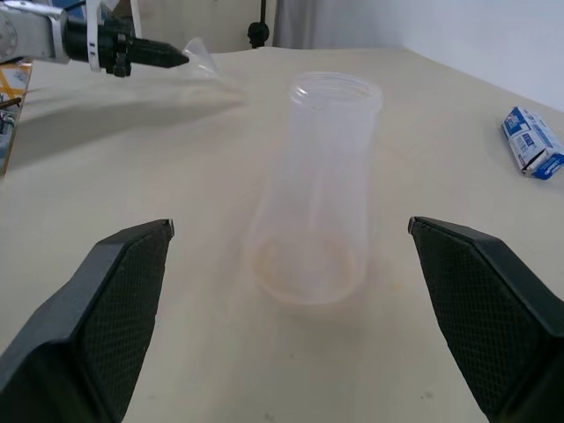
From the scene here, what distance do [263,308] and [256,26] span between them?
100.1 centimetres

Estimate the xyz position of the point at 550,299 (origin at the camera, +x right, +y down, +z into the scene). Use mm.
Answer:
(48, 16, 61)

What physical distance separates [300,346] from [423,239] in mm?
132

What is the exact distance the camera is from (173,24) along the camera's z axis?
40.20 inches

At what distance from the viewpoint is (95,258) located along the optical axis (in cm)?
7.0

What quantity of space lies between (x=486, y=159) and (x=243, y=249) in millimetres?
343

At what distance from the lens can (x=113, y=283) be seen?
65mm

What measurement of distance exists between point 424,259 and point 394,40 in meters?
0.963

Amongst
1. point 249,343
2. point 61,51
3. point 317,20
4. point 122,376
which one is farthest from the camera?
point 317,20

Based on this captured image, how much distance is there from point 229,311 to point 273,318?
2.8 cm

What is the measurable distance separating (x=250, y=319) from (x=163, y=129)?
283mm

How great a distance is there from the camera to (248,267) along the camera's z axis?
0.249 m

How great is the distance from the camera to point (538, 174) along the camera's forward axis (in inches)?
15.59

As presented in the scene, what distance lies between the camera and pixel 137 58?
1.390 feet

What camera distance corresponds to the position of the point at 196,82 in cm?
54.2

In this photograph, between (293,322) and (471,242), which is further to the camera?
(293,322)

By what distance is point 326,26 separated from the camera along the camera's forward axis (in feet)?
3.763

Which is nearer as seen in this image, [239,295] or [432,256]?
[432,256]

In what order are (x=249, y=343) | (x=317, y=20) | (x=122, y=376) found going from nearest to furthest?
(x=122, y=376)
(x=249, y=343)
(x=317, y=20)

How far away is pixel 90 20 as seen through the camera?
387 millimetres

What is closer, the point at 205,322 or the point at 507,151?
the point at 205,322

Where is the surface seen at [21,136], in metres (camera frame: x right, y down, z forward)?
(-0.283, -0.083, 0.379)

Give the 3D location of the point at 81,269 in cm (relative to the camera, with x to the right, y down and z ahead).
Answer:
(-3.8, 1.1, 6.7)
